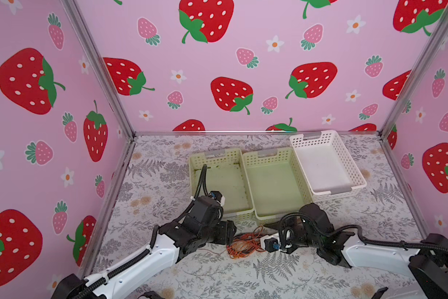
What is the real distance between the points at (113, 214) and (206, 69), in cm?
64.6
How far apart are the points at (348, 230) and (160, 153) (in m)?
0.82
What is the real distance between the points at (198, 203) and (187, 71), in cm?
60.2
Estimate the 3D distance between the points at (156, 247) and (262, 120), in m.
0.81
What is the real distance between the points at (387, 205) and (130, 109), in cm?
111.6
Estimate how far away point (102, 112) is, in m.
1.03
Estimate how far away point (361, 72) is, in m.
1.05
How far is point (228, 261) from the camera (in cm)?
86.9
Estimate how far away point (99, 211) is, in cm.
102.8
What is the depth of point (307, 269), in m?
0.85
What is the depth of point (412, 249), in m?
0.50
